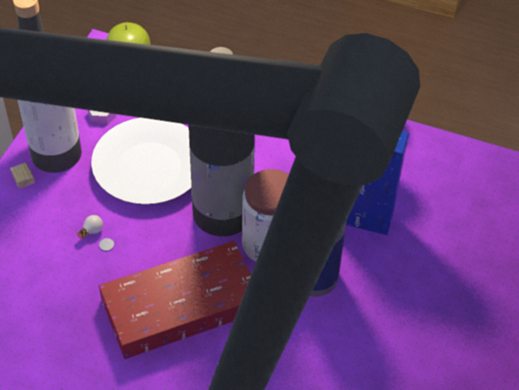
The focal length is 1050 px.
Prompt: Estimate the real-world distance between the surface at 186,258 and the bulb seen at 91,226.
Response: It comes to 0.15 meters.

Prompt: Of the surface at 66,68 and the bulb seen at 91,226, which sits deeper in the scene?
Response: The bulb seen at 91,226 is more distant.

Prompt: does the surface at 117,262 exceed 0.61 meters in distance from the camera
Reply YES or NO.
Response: YES

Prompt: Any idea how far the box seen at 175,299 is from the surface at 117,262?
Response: About 0.12 meters, straight-line.

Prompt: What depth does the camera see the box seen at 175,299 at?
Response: 1.38 meters, roughly.

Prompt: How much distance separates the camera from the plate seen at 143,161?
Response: 1.57 meters from the camera.

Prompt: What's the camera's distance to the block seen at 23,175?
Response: Estimated at 1.53 meters.

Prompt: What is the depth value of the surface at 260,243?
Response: Depth: 1.42 meters.

